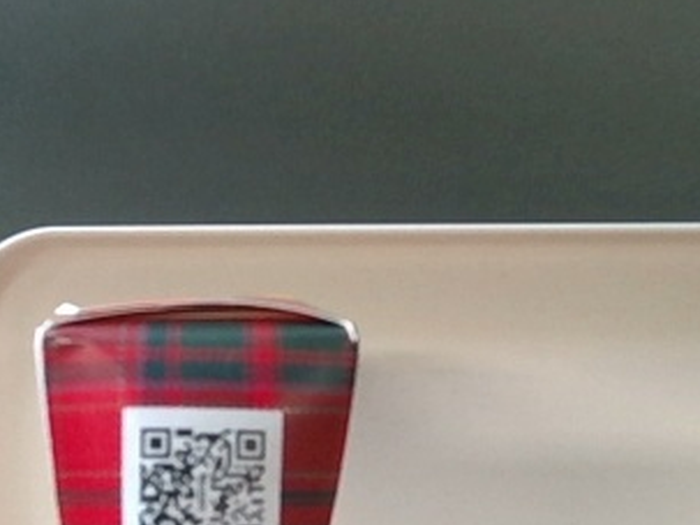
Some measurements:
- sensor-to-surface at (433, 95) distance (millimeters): 319
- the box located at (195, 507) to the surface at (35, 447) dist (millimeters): 207
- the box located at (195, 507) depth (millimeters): 98
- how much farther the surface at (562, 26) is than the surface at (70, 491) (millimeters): 227
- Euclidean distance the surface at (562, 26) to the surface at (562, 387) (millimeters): 126
